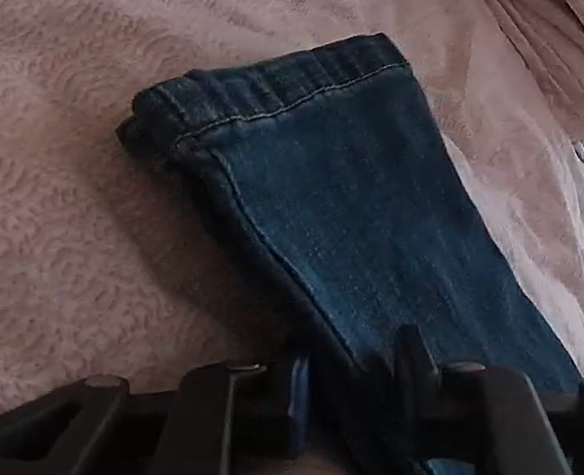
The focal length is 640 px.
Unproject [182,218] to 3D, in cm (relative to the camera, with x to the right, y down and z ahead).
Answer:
(-2.5, -0.4, 14.6)

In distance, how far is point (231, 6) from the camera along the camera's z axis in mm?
233

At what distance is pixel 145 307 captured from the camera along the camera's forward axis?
127mm

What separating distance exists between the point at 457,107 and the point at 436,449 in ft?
1.064

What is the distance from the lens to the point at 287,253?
14.0 centimetres

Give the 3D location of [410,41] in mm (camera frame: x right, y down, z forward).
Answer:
(77, -128, 400)

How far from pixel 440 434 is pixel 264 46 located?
0.168m

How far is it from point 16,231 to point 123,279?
25 millimetres

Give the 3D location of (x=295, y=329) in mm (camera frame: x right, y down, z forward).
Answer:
(1, 20, 136)

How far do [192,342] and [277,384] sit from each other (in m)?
0.035

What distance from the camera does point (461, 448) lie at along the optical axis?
0.325 feet

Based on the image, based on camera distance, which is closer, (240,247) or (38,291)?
(38,291)

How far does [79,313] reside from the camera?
11.3 cm

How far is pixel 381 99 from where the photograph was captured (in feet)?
0.648

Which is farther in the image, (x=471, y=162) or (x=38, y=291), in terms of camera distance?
(x=471, y=162)

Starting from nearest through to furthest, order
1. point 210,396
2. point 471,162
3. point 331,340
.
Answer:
point 210,396
point 331,340
point 471,162

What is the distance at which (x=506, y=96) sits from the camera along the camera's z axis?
0.446m

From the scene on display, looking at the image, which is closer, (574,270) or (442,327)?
(442,327)

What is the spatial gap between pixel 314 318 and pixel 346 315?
1.1cm

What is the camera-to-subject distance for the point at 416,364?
0.377 ft

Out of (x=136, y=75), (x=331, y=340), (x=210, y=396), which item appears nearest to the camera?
(x=210, y=396)

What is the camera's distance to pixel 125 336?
0.120 metres

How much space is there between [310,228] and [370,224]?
0.025 metres
